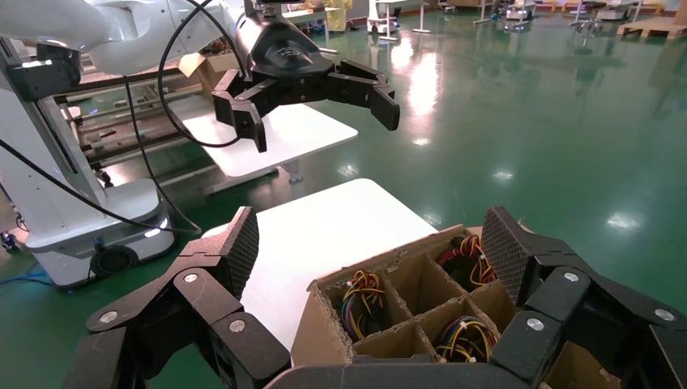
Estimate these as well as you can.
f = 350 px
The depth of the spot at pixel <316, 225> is 39.1 in.
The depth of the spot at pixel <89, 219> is 63.5 in.
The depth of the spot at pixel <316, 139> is 61.1 in.
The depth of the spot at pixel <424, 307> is 22.0 in.
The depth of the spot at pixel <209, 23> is 20.7 in.
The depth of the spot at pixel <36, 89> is 51.9 in.
